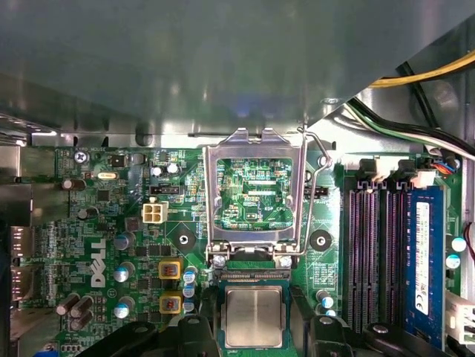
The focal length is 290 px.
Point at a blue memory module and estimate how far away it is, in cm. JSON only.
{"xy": [424, 316], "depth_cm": 14.1}
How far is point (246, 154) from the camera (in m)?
0.137
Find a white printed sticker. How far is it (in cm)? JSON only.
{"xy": [423, 208], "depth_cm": 14.3}
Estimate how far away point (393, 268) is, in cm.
15.7
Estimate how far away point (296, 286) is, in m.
0.160
